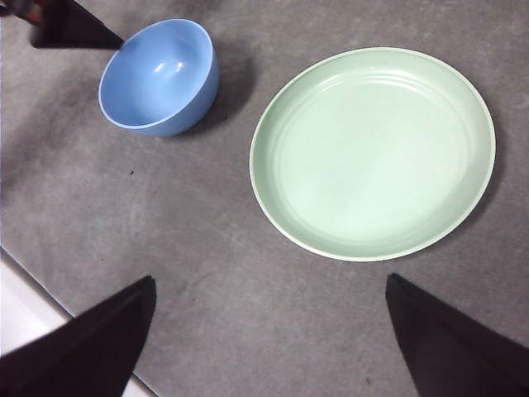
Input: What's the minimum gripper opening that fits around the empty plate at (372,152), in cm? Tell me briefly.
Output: From the image, the width of the empty plate at (372,152) is estimated at 19.9 centimetres.
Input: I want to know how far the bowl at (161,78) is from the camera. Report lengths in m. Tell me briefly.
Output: Measured from the camera, the bowl at (161,78) is 0.434 metres away.
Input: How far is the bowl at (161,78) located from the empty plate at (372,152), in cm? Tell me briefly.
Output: As the crow flies, the bowl at (161,78) to the empty plate at (372,152) is 25.9 centimetres.
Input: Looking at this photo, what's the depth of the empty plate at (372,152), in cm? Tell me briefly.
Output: Looking through the camera, the empty plate at (372,152) is about 33.4 centimetres away.
